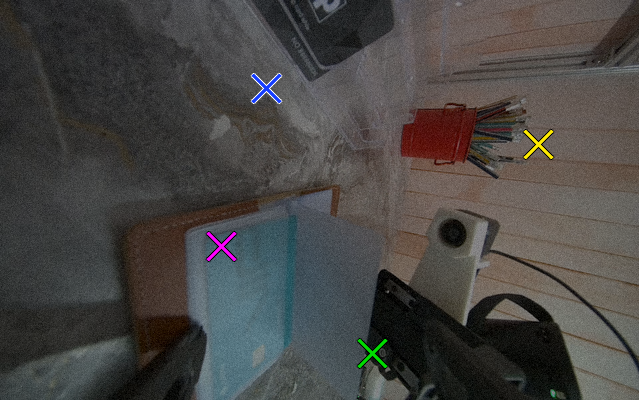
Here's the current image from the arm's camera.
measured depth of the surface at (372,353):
19.1 centimetres.
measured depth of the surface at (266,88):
11.7 centimetres.
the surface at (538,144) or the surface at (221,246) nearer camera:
The surface at (221,246).
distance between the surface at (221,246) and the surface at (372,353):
16.3 centimetres.
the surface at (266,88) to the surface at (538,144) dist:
75.6 centimetres.
